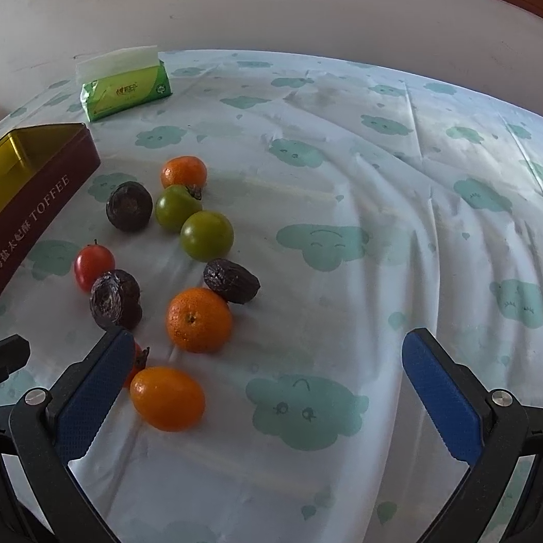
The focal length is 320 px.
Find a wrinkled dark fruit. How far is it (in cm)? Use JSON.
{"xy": [227, 279], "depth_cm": 17.9}
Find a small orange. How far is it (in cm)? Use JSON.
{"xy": [198, 316], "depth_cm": 16.4}
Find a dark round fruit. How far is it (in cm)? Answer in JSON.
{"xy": [130, 204], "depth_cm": 23.7}
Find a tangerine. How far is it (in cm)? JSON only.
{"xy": [187, 169], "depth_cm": 25.3}
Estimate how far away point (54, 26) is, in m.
0.865
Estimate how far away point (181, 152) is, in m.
0.324
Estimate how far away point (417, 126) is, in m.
0.360
